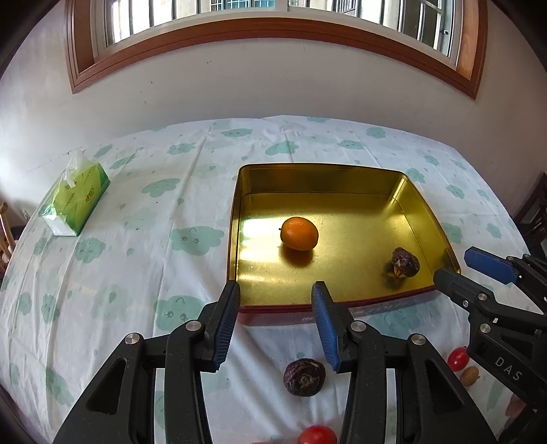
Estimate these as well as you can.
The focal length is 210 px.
I'm wondering whether the orange near 299,233 is less wide than 6 centimeters. Yes or no? -> yes
From the gold tray near 427,212, how far is the dried shiitake mushroom near 404,262? Tell me briefly. -> roughly 8.1 centimeters
